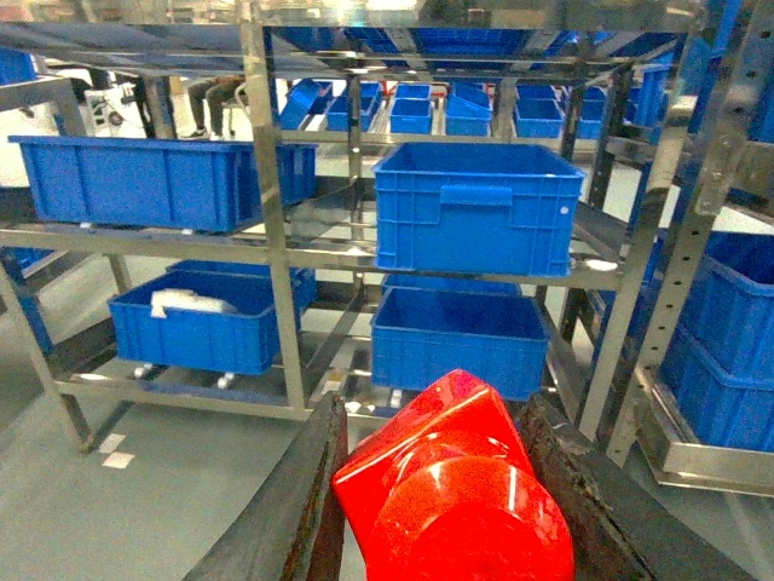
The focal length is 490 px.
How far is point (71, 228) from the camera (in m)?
1.026
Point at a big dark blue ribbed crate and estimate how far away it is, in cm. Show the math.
Pixel: (461, 206)
Edges: (377, 204), (573, 211)
Size in the image = √((573 - 377)² + (211 - 204)²) = 196 px
True size ≈ 30.0 cm
Distance = focal length · true size / size in the image = 490 · 30.0 / 196 = 75.0 cm
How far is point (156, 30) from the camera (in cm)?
85.2
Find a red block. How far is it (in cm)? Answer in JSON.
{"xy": [442, 496], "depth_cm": 6.7}
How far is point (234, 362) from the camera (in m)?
1.244
